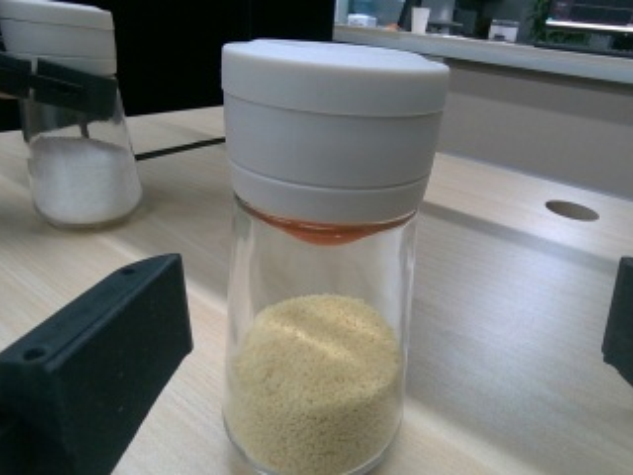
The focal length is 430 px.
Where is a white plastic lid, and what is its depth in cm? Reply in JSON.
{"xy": [333, 103], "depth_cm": 9.7}
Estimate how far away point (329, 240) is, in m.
0.11
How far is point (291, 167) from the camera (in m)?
0.10
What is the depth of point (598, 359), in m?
0.24
